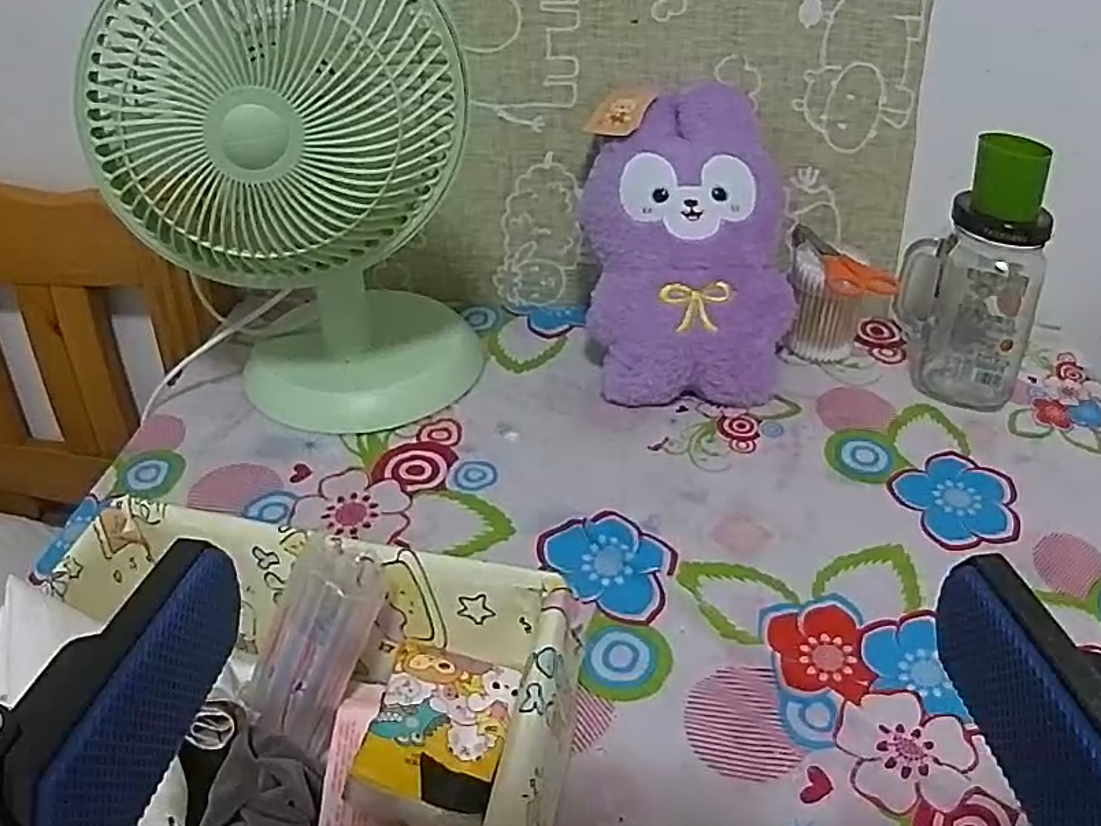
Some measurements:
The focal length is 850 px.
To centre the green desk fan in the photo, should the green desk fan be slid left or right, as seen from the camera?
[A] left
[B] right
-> B
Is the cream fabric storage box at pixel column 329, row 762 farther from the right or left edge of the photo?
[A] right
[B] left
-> A
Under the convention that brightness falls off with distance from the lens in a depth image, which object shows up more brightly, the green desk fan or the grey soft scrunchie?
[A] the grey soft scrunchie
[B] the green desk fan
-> A
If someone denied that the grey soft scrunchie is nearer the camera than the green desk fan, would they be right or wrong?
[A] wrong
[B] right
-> A
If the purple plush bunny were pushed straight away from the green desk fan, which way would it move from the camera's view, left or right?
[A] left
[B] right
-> B
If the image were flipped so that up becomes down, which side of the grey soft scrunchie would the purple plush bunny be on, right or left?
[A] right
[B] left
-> A
